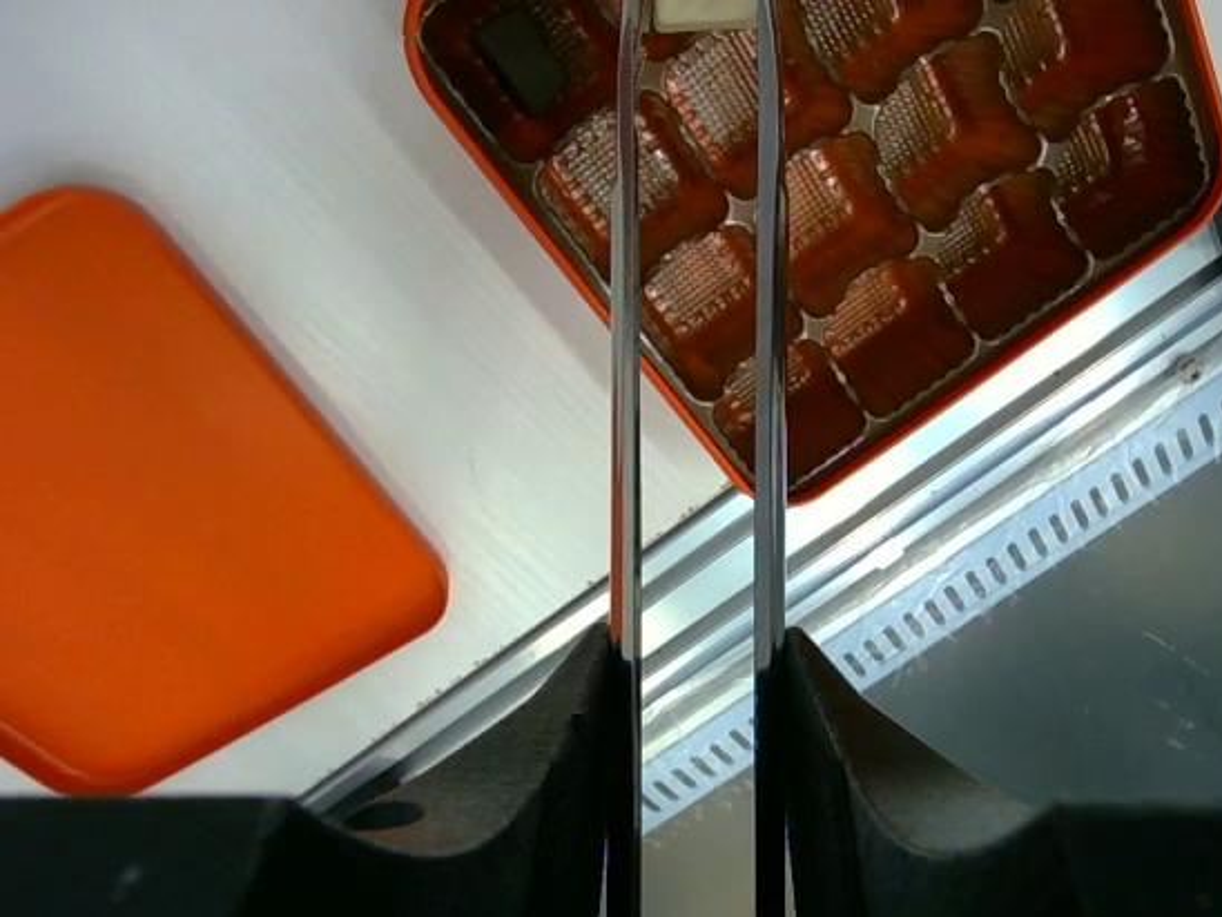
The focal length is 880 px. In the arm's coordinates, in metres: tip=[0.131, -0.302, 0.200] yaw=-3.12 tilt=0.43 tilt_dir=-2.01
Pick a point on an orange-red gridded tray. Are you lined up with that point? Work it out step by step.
Orange-red gridded tray: at (997, 157)
Going straight down, the gripper lands at: (592, 346)
Gap right in the image: about 0.125 m
Gap up in the image: about 0.064 m
Image right, in the arm's axes = (cos(yaw), sin(yaw)) = (cos(-3.12), sin(-3.12)) = (-1.000, -0.022)
Image up, in the arm's axes = (-sin(yaw), cos(yaw)) = (0.022, -1.000)
Move = gap right * image right + gap up * image up = 0.125 * (-1.000, -0.022) + 0.064 * (0.022, -1.000) = (-0.124, -0.067) m
Goal = tip + move = (0.131, -0.302) + (-0.124, -0.067) = (0.007, -0.369) m
Length of the move = sqrt((-0.124)^2 + (-0.067)^2) = 0.141 m
Lined up (within 0.02 m)? 0.141 >= 0.02, so no
